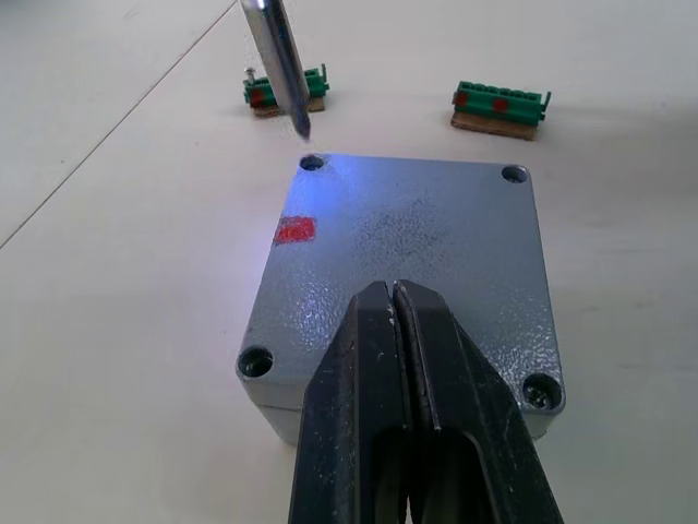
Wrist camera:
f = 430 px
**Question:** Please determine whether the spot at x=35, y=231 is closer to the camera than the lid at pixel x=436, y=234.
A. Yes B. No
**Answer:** B

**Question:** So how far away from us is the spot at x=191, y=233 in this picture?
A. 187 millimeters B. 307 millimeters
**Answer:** A

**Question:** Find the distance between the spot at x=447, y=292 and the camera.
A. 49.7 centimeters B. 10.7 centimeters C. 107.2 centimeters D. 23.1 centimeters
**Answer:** B

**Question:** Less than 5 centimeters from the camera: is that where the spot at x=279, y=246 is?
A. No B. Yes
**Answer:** A

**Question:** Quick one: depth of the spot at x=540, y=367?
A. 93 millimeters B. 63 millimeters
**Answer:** A

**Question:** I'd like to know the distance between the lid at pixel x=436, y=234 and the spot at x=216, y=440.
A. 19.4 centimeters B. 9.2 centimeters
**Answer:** B

